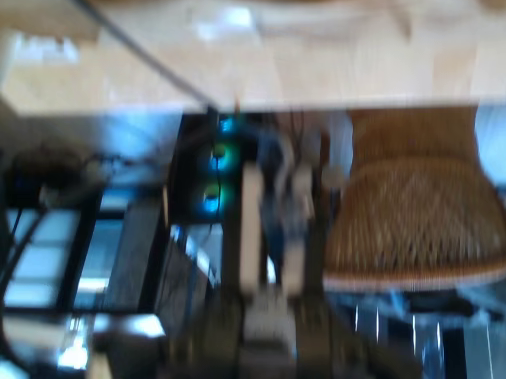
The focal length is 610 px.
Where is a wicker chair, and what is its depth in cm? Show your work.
Pixel: (419, 209)
Opposite edges: (340, 200), (499, 198)
Size in the image = √((499 − 340)² + (200 − 198)²) = 159 px
Physical size ≈ 41.0 cm
Distance = focal length × physical size ÷ size in the image = 610 × 41.0 ÷ 159 = 157.3 cm
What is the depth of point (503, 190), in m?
2.367
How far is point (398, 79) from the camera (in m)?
0.667
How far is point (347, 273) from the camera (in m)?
1.415
